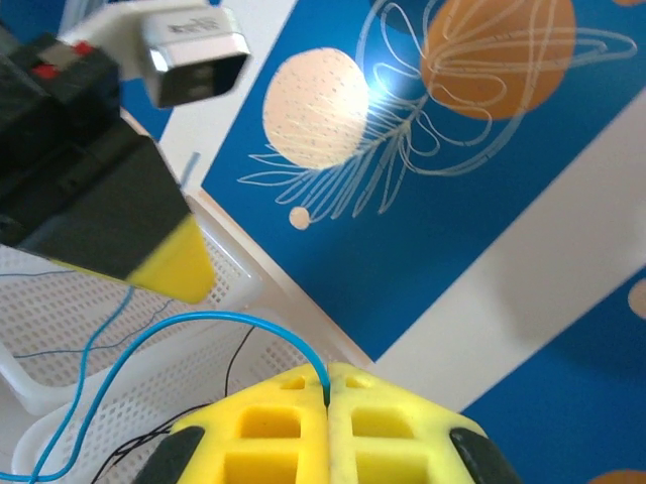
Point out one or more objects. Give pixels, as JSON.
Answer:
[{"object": "blue cable", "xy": [216, 316]}]

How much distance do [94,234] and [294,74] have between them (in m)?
0.494

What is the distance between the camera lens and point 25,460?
0.963 feet

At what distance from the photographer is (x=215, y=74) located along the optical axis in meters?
0.185

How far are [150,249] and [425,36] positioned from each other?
1.504 ft

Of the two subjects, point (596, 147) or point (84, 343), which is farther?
point (84, 343)

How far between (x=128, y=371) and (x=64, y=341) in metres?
0.151

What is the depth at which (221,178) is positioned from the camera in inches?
26.31

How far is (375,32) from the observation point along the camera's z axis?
507 mm

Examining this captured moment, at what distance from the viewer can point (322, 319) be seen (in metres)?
0.615

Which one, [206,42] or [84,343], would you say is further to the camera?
[84,343]

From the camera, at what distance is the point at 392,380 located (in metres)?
0.575

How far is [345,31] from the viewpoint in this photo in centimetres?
52.6

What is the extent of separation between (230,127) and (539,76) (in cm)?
44.0

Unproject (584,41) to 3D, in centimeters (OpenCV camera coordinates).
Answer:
(27.4, -20.8, 40.7)

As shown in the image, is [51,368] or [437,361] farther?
[437,361]

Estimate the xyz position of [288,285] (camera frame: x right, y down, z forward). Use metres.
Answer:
(-0.052, 0.070, 0.636)

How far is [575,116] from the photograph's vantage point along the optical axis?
0.421 m
